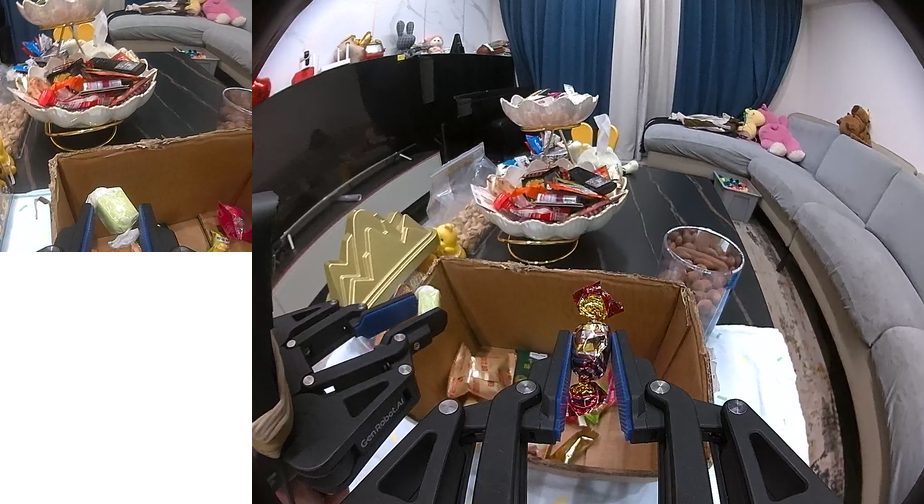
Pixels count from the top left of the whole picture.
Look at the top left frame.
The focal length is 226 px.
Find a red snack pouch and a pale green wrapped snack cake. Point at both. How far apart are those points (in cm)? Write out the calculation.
Red snack pouch: at (235, 221), depth ≈ 22.7 cm
Pale green wrapped snack cake: at (117, 208), depth ≈ 11.7 cm
Difference in the image plane ≈ 14.7 cm
Depth difference = 22.7 - 11.7 = 11.0 cm
Total distance = √(difference in the image plane² + depth difference²) = √(14.7² + 11.0²) = 18.4 cm
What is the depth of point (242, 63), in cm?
112.2
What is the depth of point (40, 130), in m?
0.477
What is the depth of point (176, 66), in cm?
75.5
